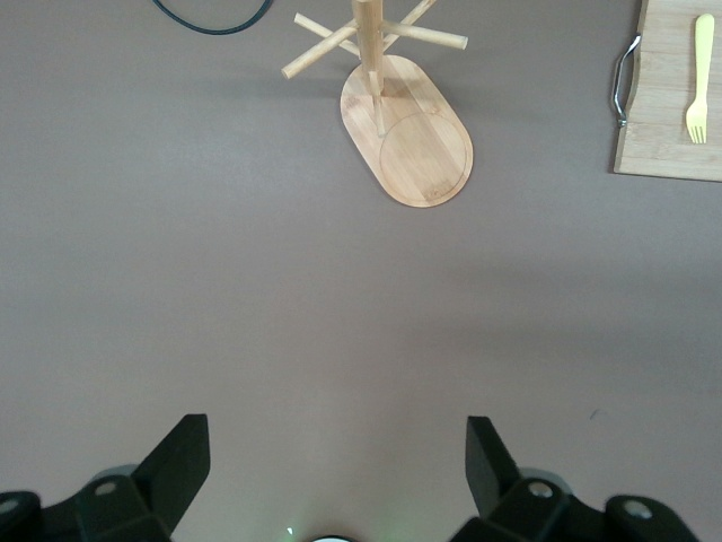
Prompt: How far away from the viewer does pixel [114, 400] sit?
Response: about 68.8 cm

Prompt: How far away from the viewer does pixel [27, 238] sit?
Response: about 65.1 cm

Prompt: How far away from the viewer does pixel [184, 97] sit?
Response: about 61.3 cm

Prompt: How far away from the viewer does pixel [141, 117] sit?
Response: about 61.9 cm

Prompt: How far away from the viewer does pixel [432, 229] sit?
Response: about 62.9 cm

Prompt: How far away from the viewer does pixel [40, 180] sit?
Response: about 63.7 cm

